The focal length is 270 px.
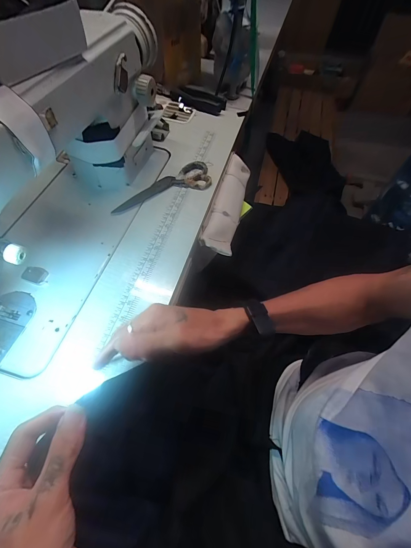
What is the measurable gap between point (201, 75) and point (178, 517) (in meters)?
0.950

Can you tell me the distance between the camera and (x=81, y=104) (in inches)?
14.56

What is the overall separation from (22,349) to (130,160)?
0.343 metres

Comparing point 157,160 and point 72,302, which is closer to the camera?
point 72,302

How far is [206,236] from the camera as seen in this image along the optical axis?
0.478m

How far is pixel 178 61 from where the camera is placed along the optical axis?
2.129ft

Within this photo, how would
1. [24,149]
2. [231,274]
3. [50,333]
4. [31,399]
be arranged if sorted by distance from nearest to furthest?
[24,149] → [31,399] → [50,333] → [231,274]

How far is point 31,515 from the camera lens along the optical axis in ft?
0.590

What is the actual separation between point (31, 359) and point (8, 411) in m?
0.058

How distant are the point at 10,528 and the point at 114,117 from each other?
46.1 cm

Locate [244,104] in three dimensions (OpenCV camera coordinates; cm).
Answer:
(9.7, -42.5, 68.4)

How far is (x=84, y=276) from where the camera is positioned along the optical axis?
41.0 cm

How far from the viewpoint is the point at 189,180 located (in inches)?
20.23

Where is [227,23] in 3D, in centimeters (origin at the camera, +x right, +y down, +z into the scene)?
(4.8, -55.0, 60.0)

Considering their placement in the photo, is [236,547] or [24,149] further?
[236,547]

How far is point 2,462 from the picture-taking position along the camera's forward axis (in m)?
0.209

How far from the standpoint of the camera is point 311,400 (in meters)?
0.385

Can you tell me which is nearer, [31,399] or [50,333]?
[31,399]

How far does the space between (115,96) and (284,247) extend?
1.358ft

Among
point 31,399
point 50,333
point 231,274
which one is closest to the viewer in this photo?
point 31,399

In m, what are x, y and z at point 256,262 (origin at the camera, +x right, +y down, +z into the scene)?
(0.113, -0.025, 0.607)

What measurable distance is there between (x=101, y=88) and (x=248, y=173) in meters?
0.332

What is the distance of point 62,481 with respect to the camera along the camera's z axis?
0.200 metres
